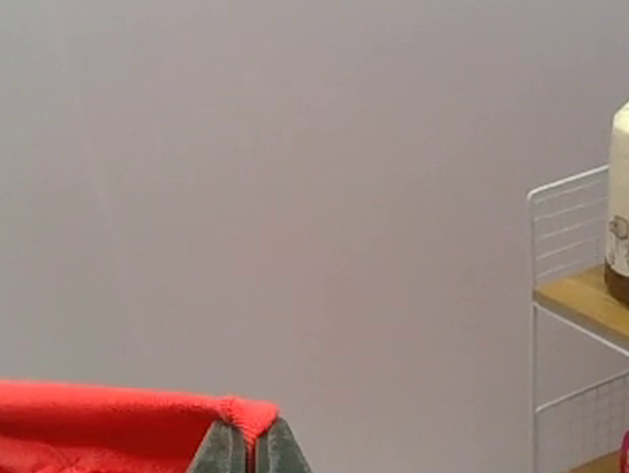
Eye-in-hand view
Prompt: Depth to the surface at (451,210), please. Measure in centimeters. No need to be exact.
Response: 74 cm

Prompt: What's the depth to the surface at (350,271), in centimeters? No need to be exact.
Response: 79 cm

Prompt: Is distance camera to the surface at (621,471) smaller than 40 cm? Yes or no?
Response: No

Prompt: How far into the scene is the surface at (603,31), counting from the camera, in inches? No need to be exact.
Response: 26 in

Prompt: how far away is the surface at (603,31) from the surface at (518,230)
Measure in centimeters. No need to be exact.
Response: 18 cm

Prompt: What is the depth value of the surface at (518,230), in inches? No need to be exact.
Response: 29 in

